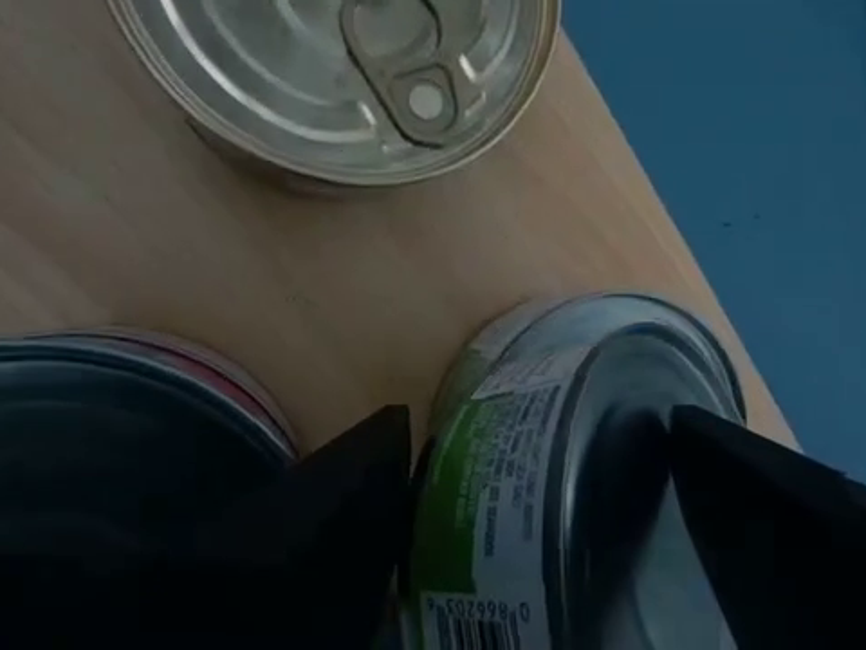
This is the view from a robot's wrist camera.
The lateral move that lines the hand up with the silver-lidded tin near column 359, row 91 is 3.5 centimetres left.
Along the gripper's pointing direction, the silver-lidded tin near column 359, row 91 lies ahead of the fingertips by 2.5 centimetres.
